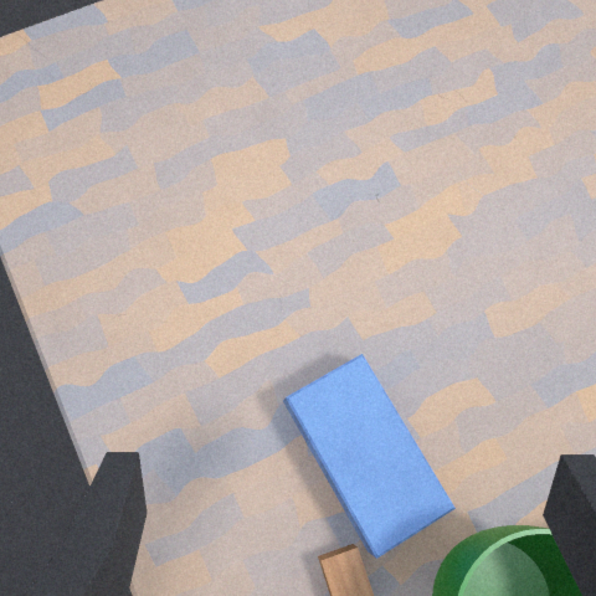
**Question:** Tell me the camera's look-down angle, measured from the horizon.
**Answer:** Approx. 75 degrees

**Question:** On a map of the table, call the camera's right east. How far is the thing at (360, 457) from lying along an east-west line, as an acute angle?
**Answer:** Approx. 60 degrees

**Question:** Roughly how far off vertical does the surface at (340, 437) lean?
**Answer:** Approx. 90 degrees

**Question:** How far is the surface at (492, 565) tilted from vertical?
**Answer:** Approx. 90 degrees

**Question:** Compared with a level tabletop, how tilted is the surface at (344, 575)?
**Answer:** Approx. 0 degrees

